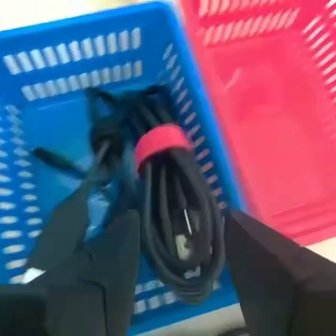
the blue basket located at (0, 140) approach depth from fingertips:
0.06 metres
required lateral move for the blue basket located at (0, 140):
Left
